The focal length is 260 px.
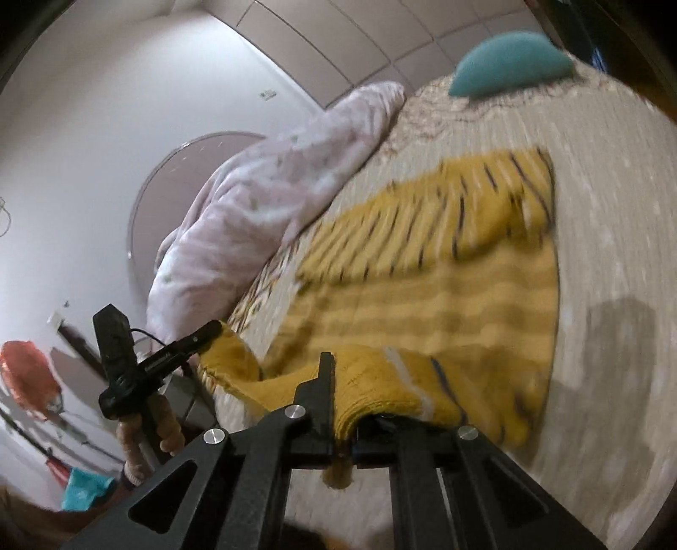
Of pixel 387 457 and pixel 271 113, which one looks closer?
pixel 387 457

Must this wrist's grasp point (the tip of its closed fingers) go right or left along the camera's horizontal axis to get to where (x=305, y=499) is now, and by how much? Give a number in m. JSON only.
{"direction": "left", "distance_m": 0.029}

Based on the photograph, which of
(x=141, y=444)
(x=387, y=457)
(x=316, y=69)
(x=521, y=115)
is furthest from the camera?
(x=316, y=69)

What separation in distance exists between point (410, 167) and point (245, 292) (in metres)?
0.55

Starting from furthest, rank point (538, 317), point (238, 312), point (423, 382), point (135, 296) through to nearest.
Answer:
point (135, 296)
point (238, 312)
point (538, 317)
point (423, 382)

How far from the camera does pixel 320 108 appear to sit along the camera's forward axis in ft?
6.59

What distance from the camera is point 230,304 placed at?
0.72 metres

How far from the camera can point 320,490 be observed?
7.50 inches

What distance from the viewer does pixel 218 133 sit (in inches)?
55.80

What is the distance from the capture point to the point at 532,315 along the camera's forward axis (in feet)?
0.48

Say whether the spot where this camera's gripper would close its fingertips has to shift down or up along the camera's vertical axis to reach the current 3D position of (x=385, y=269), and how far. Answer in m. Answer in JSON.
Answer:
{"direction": "up", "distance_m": 0.063}

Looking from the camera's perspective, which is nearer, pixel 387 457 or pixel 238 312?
pixel 387 457

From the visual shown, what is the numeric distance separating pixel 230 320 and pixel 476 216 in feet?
2.11

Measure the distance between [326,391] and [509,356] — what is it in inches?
5.31

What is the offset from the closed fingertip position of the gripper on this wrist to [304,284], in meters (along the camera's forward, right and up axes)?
(0.299, -0.052, 0.048)

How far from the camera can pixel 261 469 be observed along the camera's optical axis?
53 mm

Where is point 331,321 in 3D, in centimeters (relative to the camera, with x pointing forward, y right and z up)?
(33.3, -0.4, -3.8)

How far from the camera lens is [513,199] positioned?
19.7cm

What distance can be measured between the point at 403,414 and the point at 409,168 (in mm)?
527

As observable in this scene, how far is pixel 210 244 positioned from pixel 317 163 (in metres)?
0.38

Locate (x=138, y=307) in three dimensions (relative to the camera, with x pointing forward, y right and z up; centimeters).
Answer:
(119.5, -114.3, -9.3)

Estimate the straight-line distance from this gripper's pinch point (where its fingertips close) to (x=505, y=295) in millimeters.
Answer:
143

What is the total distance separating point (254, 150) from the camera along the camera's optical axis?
689mm

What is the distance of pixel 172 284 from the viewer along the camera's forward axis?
621 mm

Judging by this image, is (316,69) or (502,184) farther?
(316,69)

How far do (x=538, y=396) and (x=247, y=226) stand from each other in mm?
710

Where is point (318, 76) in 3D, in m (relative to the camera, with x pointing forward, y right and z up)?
(1.718, -0.143, 1.909)
